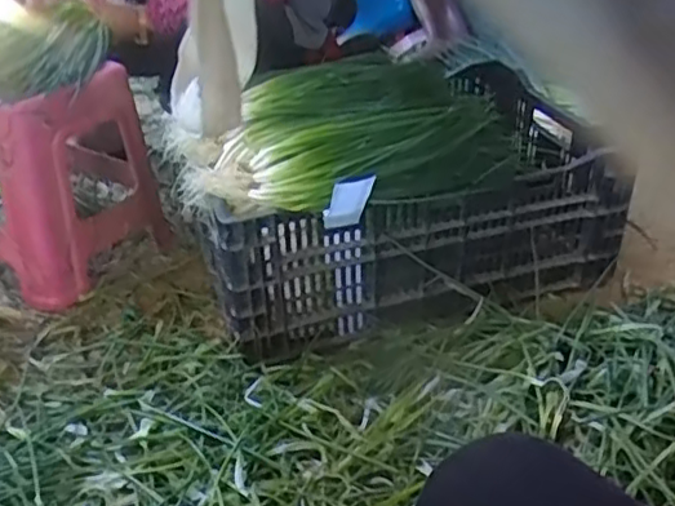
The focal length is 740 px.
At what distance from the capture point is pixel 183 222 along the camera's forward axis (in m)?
1.337

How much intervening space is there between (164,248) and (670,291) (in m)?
0.823

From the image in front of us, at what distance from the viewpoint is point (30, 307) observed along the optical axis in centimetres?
112.9

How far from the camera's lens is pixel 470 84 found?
1.364 m

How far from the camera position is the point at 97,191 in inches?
55.94

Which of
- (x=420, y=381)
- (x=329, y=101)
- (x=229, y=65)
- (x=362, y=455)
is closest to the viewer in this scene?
(x=362, y=455)

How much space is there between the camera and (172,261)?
4.066 ft

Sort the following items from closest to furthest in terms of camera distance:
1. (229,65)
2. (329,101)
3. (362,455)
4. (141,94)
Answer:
(362,455)
(329,101)
(229,65)
(141,94)

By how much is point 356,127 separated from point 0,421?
58.9cm

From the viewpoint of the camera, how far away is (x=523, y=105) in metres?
1.256

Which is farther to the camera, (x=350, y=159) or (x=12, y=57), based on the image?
(x=12, y=57)

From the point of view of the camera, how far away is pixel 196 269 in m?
1.209

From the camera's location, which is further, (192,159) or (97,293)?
(97,293)

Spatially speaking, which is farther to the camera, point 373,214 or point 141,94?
point 141,94

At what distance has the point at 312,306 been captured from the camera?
1.003 m

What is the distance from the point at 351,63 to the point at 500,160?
287 millimetres

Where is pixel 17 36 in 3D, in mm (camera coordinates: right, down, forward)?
(-496, -335, 1144)

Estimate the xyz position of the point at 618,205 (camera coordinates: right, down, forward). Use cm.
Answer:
(40.6, -6.8, 106.8)

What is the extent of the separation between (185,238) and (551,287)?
0.624 m

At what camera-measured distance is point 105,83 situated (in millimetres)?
1127

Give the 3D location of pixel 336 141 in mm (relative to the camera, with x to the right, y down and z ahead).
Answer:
(-2, -149, 985)

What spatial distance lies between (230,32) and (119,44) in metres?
0.206

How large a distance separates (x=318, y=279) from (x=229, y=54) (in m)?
0.530
